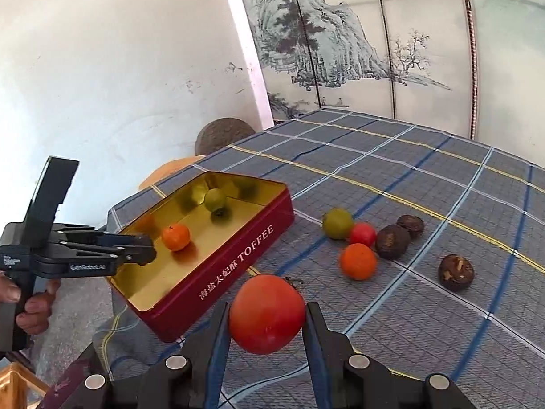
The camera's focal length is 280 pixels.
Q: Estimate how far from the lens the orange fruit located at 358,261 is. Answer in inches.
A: The range from the camera to the orange fruit located at 358,261 is 10.0 inches.
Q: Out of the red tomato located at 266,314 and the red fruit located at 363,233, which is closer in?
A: Of the red tomato located at 266,314 and the red fruit located at 363,233, the shallower in depth is the red tomato.
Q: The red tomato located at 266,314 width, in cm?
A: From the image, the width of the red tomato located at 266,314 is estimated at 3.1 centimetres.
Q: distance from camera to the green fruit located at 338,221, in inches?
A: The camera sees the green fruit located at 338,221 at a depth of 11.9 inches.
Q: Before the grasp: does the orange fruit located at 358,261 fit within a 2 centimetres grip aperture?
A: Nope
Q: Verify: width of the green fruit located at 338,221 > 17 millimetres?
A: Yep
